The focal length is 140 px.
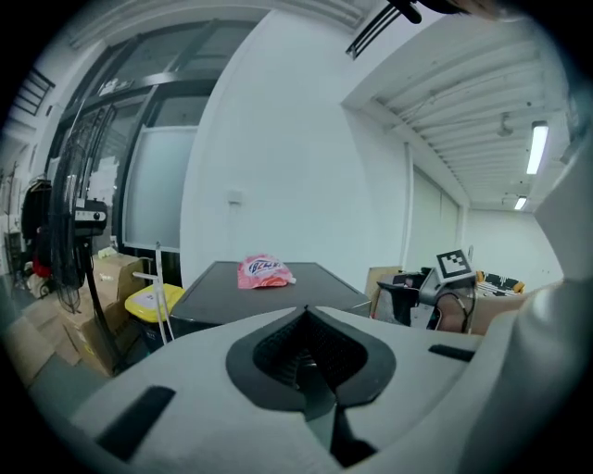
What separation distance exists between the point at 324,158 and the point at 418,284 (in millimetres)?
1160

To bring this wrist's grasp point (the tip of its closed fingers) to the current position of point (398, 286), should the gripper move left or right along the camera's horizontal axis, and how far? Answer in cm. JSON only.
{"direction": "right", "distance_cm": 17.9}

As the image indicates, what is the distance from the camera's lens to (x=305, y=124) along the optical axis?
0.996m

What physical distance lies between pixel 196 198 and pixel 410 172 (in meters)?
2.342

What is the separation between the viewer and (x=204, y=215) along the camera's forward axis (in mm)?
862

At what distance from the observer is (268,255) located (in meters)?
0.640

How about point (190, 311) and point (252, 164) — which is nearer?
point (190, 311)

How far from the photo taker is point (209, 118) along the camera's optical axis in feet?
2.460

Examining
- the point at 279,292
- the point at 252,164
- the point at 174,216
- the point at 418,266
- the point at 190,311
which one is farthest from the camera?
the point at 418,266

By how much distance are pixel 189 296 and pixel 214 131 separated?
1.105 meters

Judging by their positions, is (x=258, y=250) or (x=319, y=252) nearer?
(x=258, y=250)

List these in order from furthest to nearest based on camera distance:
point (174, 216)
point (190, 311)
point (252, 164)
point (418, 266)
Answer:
point (418, 266) > point (174, 216) > point (252, 164) > point (190, 311)

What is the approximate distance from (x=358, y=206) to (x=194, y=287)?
52.11 inches

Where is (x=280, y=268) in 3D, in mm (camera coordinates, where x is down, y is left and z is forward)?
(134, 83, 576)

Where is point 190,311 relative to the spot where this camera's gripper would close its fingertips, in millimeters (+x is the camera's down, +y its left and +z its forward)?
(131, 278, 159)

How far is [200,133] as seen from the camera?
2.459ft

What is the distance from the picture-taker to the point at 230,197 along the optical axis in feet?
2.973

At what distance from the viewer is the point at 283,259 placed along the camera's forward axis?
3.536ft

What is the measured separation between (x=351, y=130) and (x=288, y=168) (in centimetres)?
80.9

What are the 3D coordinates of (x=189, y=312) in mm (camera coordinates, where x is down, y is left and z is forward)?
(184, 270, 264)

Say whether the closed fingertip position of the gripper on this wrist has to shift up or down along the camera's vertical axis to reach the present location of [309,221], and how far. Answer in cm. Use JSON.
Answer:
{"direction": "up", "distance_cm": 17.6}

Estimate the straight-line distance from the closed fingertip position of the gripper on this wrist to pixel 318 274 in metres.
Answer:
0.579

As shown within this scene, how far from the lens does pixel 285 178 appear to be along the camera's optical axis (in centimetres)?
100.9

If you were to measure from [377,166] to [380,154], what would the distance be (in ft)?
0.563

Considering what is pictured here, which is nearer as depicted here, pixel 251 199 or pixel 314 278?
pixel 314 278

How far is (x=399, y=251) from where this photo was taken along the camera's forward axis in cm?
154.1

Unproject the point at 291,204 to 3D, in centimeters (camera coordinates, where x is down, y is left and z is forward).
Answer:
(-25.2, 6.6, 104.8)
